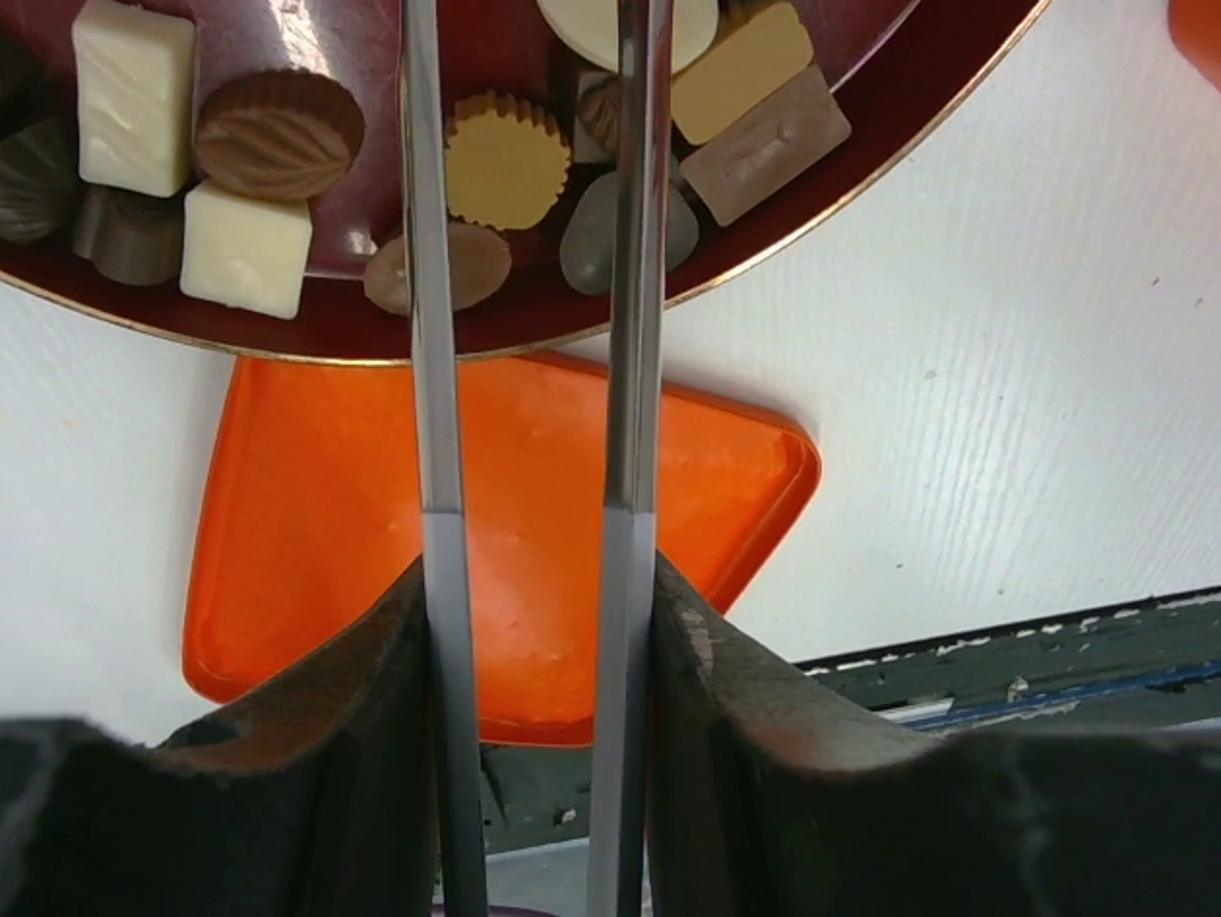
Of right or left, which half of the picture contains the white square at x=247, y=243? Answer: Left.
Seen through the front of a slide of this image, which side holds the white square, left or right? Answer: Left.
